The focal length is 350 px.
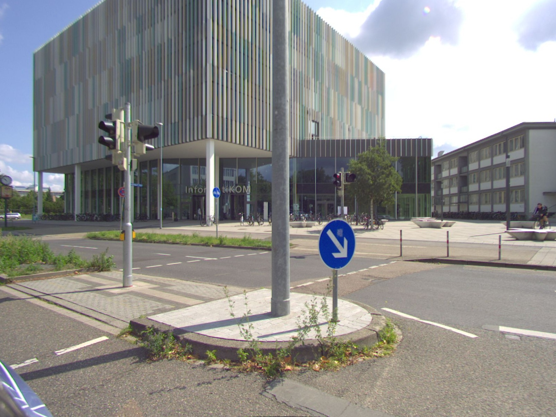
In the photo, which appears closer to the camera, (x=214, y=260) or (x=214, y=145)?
(x=214, y=260)

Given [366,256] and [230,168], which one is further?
[230,168]

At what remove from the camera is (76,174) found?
50971mm

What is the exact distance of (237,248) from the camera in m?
15.8

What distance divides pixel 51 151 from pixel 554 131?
70080 millimetres

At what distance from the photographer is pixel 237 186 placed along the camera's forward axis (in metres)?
44.3

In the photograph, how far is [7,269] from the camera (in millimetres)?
8150

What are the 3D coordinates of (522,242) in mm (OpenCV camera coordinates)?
(11343, 1527, 15934)

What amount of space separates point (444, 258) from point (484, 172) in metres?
45.4

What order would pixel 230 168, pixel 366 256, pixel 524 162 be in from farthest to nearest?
pixel 230 168
pixel 524 162
pixel 366 256

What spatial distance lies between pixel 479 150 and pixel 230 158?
122 feet

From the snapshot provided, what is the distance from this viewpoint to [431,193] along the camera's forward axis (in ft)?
142

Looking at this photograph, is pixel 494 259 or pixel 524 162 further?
pixel 524 162

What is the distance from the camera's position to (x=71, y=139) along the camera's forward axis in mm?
51105

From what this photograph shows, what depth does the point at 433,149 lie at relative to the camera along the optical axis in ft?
142

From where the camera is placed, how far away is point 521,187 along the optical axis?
41461mm

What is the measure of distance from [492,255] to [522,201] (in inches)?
1557

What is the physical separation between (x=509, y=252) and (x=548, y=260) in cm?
198

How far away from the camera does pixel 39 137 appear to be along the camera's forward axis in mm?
58857

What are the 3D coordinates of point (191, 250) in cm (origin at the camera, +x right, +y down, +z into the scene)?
(-404, 189, 1626)

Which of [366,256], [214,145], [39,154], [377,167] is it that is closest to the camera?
[366,256]

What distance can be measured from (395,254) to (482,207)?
4553 cm

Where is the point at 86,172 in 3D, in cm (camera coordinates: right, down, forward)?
(-3027, -549, 5511)
